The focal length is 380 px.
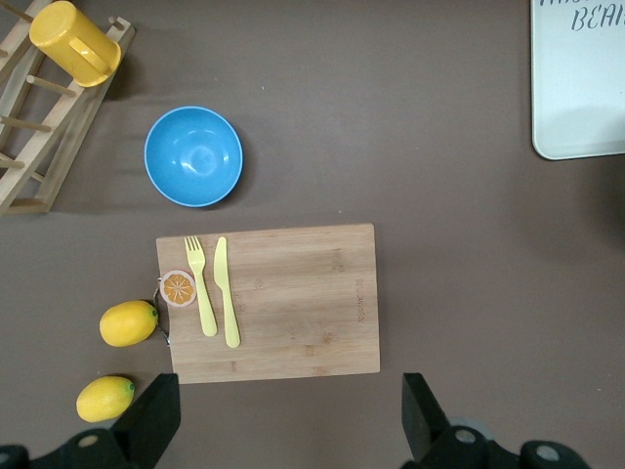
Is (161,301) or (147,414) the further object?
(161,301)

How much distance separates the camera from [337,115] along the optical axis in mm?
559

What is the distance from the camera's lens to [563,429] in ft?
2.047

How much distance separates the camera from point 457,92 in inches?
21.80

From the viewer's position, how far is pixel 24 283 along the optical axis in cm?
59.7

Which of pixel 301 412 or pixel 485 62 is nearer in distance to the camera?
pixel 485 62

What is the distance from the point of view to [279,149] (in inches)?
22.30

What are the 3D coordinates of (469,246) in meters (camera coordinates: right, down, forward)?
(0.237, 0.012, 0.584)

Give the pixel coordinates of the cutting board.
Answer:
(274,304)

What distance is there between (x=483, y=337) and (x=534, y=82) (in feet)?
1.293

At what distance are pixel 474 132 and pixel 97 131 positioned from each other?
22.22 inches

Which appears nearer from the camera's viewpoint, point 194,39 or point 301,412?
point 194,39

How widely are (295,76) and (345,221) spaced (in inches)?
8.86

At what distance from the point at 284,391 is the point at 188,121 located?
1.452 feet

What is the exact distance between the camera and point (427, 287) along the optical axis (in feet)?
1.945

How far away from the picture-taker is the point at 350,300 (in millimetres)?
584

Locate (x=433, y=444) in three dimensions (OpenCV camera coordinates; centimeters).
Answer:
(3.3, 5.8, 10.7)

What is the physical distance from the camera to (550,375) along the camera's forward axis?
2.006 ft
